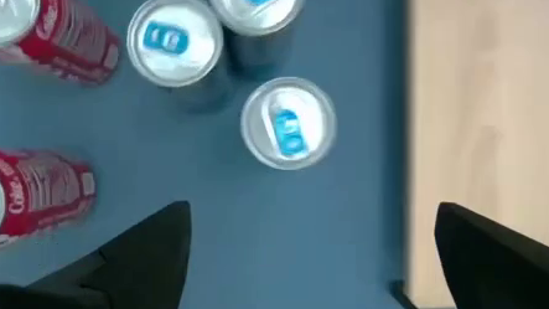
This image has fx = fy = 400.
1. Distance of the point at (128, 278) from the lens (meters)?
It's about 0.071 meters away.
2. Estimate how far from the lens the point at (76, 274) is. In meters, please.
Depth: 0.066 meters.
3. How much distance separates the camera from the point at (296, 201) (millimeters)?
353 millimeters.
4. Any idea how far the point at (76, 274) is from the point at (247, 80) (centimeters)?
Roughly 29.5 centimeters in a straight line.
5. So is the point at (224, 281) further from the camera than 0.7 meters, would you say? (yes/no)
No
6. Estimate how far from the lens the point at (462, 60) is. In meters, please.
Depth: 0.315 meters.
